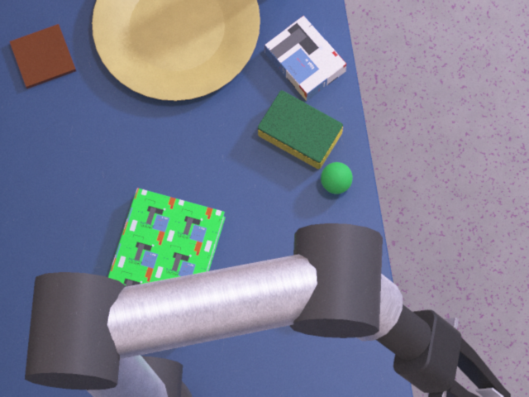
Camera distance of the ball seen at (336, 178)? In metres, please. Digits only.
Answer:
2.06
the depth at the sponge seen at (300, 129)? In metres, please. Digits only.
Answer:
2.09
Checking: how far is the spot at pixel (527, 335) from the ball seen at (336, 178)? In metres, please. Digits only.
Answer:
1.07
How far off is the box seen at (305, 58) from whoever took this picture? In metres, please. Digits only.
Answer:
2.13
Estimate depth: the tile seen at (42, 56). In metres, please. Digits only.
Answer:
2.16
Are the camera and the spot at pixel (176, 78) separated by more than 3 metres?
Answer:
No.
